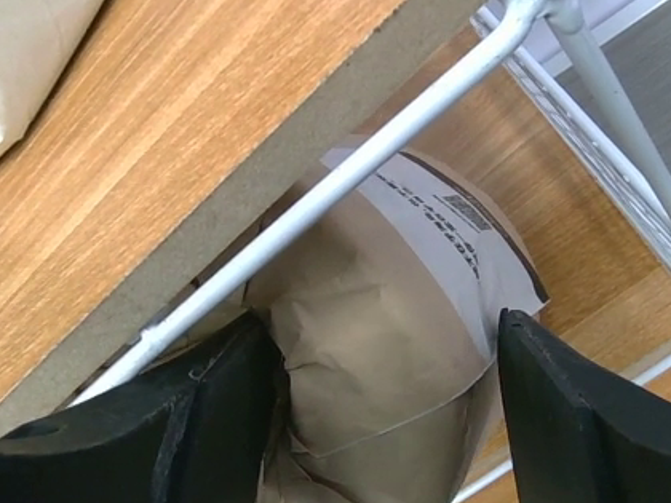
| the brown-wrapped roll at column 393, row 414 depth from viewpoint (millimetres) | 118 |
| nearest pick (the point at column 168, row 187, the point at column 638, row 37) | point at column 168, row 187 |
| dist the point at column 638, row 37 to the brown-wrapped roll at column 393, row 414 (millimetres) | 508 |
| measured distance the point at column 497, row 173 to the point at column 515, row 209 (millimetres) | 20 |
| the point at column 72, row 87 distance from viewpoint (millimetres) | 115 |
